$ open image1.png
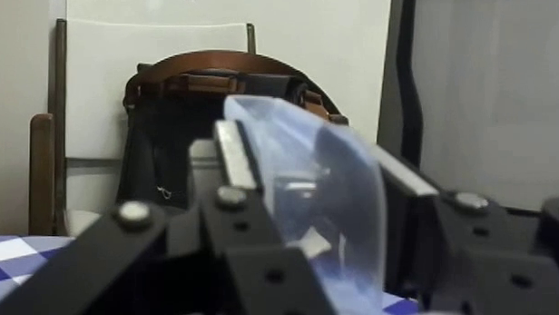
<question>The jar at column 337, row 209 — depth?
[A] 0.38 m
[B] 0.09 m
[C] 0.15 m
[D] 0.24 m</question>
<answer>[C]</answer>
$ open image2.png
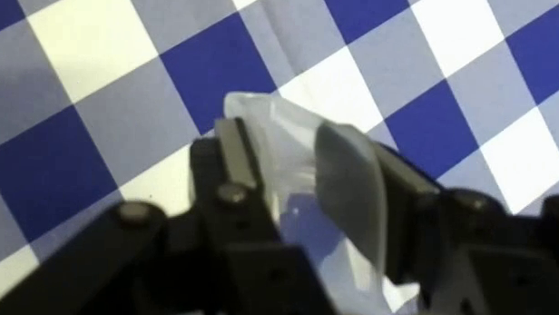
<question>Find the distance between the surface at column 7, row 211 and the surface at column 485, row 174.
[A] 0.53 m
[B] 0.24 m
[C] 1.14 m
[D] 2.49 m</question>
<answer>[B]</answer>
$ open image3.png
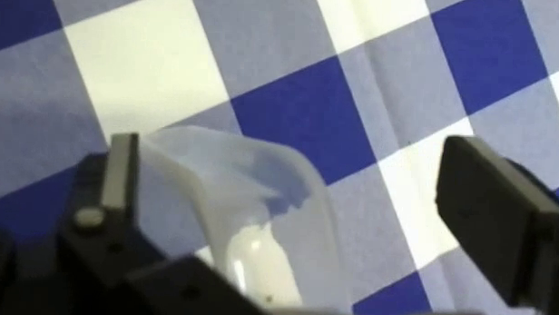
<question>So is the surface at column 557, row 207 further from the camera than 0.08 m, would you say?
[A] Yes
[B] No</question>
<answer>[A]</answer>
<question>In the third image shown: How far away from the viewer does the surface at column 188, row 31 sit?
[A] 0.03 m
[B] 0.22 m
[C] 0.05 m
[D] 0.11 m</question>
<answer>[B]</answer>
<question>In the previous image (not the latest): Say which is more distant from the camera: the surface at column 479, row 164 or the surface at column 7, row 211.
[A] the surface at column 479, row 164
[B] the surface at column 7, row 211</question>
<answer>[A]</answer>
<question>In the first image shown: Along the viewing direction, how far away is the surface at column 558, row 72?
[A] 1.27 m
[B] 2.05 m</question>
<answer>[A]</answer>
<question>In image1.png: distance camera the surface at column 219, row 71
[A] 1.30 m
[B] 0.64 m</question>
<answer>[A]</answer>
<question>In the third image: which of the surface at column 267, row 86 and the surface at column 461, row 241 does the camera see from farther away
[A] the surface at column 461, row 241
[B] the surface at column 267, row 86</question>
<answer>[B]</answer>
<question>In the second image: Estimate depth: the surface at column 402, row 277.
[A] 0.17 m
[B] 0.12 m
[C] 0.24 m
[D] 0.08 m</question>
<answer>[B]</answer>
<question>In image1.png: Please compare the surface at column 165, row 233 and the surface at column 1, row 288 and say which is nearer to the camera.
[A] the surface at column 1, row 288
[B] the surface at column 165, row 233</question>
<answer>[B]</answer>
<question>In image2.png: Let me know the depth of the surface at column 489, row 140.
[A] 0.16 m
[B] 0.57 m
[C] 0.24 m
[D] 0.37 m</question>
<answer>[D]</answer>
